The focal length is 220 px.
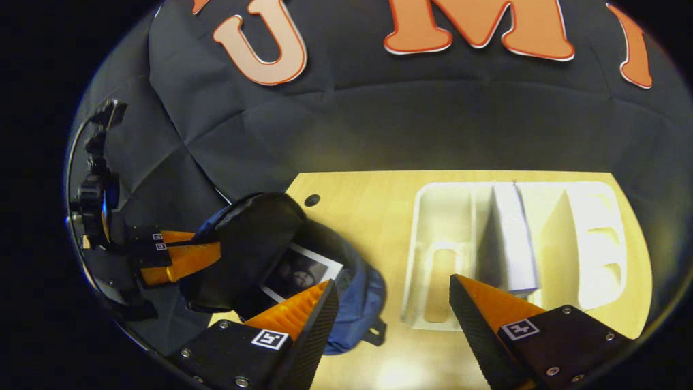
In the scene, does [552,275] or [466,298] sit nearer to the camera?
[466,298]

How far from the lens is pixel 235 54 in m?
0.417

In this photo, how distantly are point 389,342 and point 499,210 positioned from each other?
34.3 cm

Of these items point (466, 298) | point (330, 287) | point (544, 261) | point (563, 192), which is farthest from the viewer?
point (544, 261)

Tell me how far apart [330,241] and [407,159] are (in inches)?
13.38

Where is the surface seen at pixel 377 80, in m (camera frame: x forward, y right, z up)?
(0.393, 0.056, 0.270)

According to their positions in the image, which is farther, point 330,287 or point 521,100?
point 521,100

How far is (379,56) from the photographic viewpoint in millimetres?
338

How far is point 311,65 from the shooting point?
404 millimetres

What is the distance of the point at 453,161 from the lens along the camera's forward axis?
55.4cm

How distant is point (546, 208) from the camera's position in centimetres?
26.9

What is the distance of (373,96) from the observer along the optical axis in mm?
439

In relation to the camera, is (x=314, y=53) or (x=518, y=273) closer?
(x=518, y=273)

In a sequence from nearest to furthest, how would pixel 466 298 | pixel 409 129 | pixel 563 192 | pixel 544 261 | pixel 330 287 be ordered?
1. pixel 466 298
2. pixel 330 287
3. pixel 563 192
4. pixel 544 261
5. pixel 409 129

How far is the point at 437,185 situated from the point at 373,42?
0.322 m

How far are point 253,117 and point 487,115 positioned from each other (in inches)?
25.85

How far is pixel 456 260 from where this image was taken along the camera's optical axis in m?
0.396

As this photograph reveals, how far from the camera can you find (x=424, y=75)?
34.4 centimetres

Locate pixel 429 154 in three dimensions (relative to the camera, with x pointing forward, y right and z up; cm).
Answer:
(55.9, 22.5, 12.7)

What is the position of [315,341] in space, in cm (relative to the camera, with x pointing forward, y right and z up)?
(8.8, -2.0, -8.5)

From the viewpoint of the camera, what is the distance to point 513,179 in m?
0.478

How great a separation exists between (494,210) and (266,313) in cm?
26.4

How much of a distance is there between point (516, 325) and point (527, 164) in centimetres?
60.3
